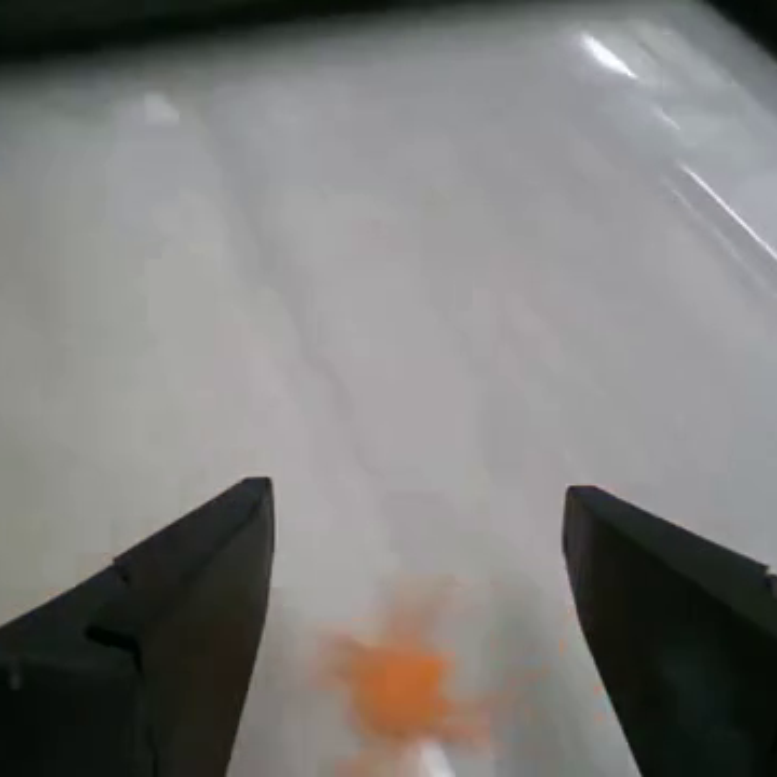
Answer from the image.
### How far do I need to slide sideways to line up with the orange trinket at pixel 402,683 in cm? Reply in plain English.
About 0.4 centimeters to the left.

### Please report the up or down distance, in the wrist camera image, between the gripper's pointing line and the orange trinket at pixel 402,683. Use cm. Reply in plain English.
3.2 centimeters down in the wrist view.

